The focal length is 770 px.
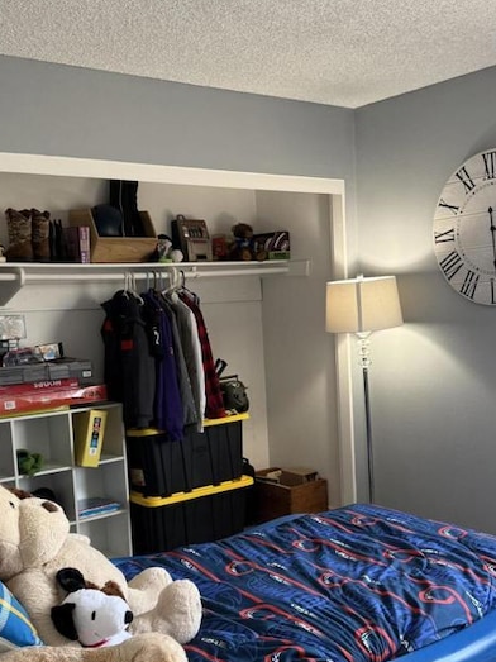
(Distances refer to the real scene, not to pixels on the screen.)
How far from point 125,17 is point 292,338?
241 cm

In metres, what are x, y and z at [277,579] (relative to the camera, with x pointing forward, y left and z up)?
(2.26, -0.09, -0.74)

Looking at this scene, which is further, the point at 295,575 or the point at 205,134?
the point at 205,134

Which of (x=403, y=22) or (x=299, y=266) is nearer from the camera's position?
(x=403, y=22)

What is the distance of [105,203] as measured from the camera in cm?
434

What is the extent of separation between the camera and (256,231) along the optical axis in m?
4.98

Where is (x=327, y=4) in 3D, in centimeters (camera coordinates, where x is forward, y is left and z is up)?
(271, -27, 111)

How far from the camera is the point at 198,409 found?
164 inches

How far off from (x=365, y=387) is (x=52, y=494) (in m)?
1.78

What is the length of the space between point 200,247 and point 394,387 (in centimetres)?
140

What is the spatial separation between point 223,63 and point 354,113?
1.15m

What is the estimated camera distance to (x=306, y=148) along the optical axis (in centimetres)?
411

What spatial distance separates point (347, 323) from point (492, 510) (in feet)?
3.82

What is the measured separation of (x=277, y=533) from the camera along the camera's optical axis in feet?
8.79

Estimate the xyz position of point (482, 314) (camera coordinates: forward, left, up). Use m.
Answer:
(3.66, -1.12, 0.08)

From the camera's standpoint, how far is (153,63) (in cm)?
334

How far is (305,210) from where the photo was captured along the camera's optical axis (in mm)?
4583

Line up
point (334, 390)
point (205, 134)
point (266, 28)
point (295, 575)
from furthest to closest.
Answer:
1. point (334, 390)
2. point (205, 134)
3. point (266, 28)
4. point (295, 575)

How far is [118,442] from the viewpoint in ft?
13.4

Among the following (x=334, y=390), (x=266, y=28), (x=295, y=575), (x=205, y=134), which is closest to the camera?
(x=295, y=575)

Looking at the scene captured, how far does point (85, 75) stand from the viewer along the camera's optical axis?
3364 mm

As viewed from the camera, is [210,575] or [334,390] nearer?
[210,575]

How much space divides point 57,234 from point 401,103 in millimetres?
1898
